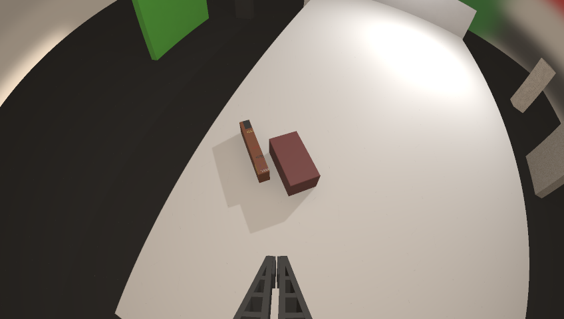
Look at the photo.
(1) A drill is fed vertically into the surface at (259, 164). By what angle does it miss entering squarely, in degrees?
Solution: 1°
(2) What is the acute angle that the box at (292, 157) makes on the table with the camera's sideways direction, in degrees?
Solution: 68°
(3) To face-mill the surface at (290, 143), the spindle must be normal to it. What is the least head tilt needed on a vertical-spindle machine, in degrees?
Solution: 0°
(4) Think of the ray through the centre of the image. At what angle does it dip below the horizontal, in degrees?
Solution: 59°
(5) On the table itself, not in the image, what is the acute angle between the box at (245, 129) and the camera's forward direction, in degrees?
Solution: 25°
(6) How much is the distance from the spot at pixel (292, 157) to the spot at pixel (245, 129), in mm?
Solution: 116 mm
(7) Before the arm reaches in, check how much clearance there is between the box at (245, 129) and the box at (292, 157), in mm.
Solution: 20 mm
